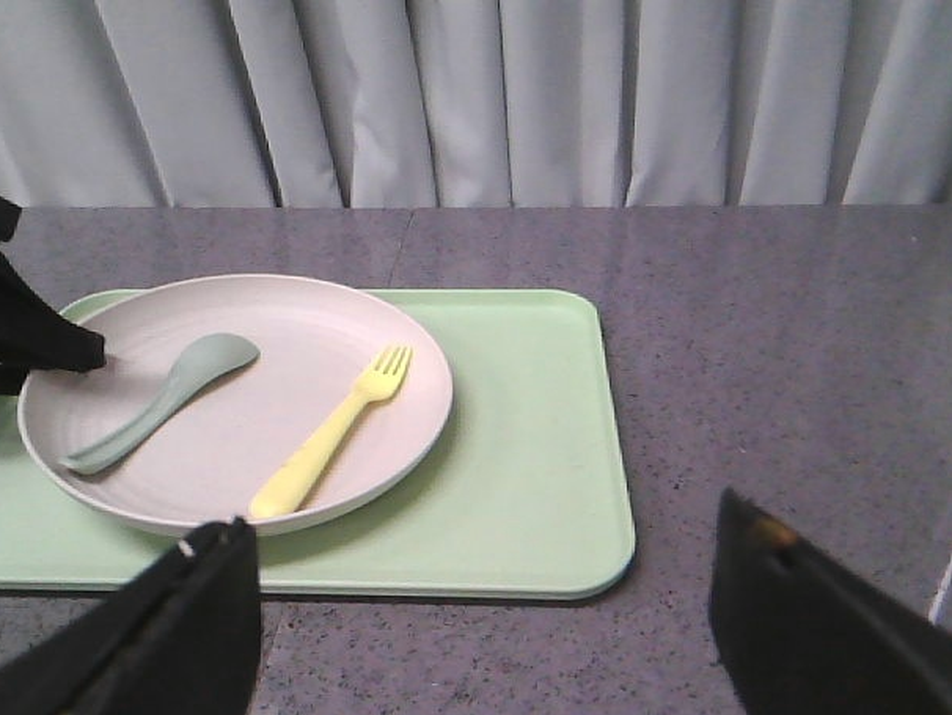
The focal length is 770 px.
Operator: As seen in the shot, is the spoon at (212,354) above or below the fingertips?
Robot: In the shot, the spoon at (212,354) is above the fingertips.
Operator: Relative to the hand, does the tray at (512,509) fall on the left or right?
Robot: Confirmed: right.
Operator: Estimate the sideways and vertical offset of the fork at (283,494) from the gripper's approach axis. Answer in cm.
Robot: The in-plane displacement from the gripper axis to the fork at (283,494) amounts to 9.7 centimeters to the left and 13.2 centimeters down.
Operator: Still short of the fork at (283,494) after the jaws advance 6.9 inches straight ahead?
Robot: Yep
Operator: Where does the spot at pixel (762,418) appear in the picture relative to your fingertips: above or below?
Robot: The spot at pixel (762,418) appears above the fingertips in the picture.
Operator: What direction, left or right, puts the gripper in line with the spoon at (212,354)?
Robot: I'm going with left.
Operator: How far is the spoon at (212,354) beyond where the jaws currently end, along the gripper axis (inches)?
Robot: The spoon at (212,354): 14.5 inches.
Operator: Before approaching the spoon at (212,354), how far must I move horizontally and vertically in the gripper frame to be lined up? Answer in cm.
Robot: The gripper should go 16.8 centimeters to the left and 10.1 centimeters down.
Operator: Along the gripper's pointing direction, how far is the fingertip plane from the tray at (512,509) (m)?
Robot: Roughly 0.242 meters ahead of the tips.
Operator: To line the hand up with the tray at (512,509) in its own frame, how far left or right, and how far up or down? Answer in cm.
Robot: To center the tray at (512,509) on the tool axis, the gripper moves 2.0 centimeters to the right and 13.8 centimeters down.
